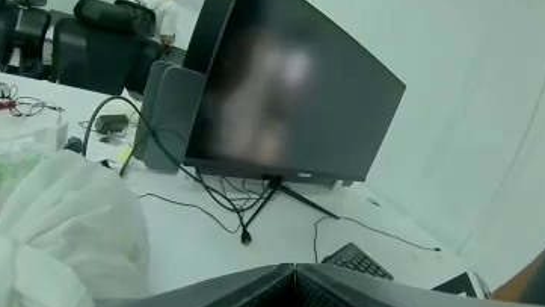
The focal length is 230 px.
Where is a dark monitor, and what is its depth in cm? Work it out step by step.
Pixel: (296, 105)
Opposite edges: (267, 176), (329, 20)
Size in pixels = sqrt((329 - 267)**2 + (176 - 20)**2) = 168 px
True size ~ 37.1 cm
Depth = focal length * true size / size in pixels = 230 * 37.1 / 168 = 50.8 cm
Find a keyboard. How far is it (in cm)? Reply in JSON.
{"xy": [351, 257], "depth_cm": 48.3}
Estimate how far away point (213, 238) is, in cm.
40.4
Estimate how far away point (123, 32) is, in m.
1.115
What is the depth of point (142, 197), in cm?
40.9
